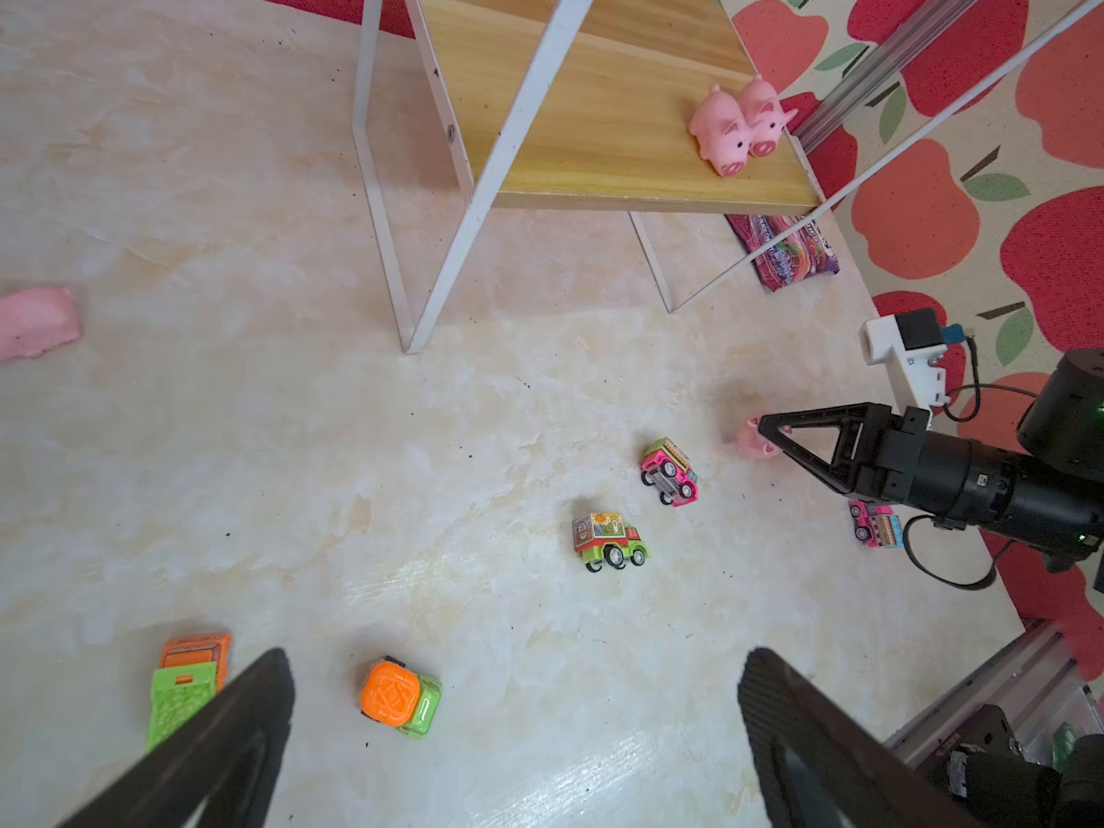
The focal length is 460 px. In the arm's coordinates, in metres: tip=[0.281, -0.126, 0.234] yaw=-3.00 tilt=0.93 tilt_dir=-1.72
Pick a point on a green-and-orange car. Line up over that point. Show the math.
Green-and-orange car: pixel (606, 539)
Where the gripper would land: (380, 639)
Error right in the image ≈ 0.150 m
Error up in the image ≈ 0.059 m
Image right, in the arm's axes = (cos(yaw), sin(yaw)) = (cos(-3.00), sin(-3.00)) = (-0.990, -0.141)
Image up, in the arm's axes = (-sin(yaw), cos(yaw)) = (0.141, -0.990)
Move = error right × image right + error up × image up = 0.150 × (-0.990, -0.141) + 0.059 × (0.141, -0.990) = (-0.140, -0.080) m
Target = tip + move = (0.281, -0.126) + (-0.140, -0.080) = (0.141, -0.206) m
Length of the move = √((-0.140)² + (-0.080)²) = 0.161 m
Lined up already (within 0.02 m)? 0.161 ≥ 0.02, so no
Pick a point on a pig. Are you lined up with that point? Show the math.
Pig: pixel (716, 125)
Where the gripper would land: (380, 639)
Error right in the image ≈ 0.153 m
Error up in the image ≈ 0.275 m
Image right, in the arm's axes = (cos(yaw), sin(yaw)) = (cos(-3.00), sin(-3.00)) = (-0.990, -0.141)
Image up, in the arm's axes = (-sin(yaw), cos(yaw)) = (0.141, -0.990)
Move = error right × image right + error up × image up = 0.153 × (-0.990, -0.141) + 0.275 × (0.141, -0.990) = (-0.113, -0.294) m
Target = tip + move = (0.281, -0.126) + (-0.113, -0.294) = (0.168, -0.420) m
Length of the move = √((-0.113)² + (-0.294)²) = 0.315 m
Lined up (within 0.02 m)? 0.315 ≥ 0.02, so no
